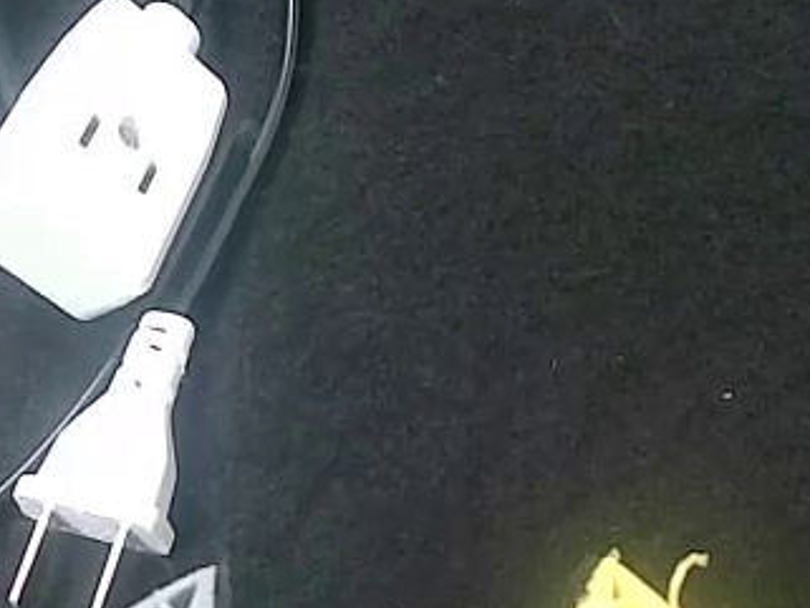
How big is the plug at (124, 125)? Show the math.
Actual size ≈ 5.7 cm
Edges: (28, 286), (188, 20)
Size in the image = √((188 - 28)² + (286 - 20)²) = 310 px
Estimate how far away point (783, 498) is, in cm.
18.7
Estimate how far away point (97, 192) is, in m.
0.184
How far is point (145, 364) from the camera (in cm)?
18.6
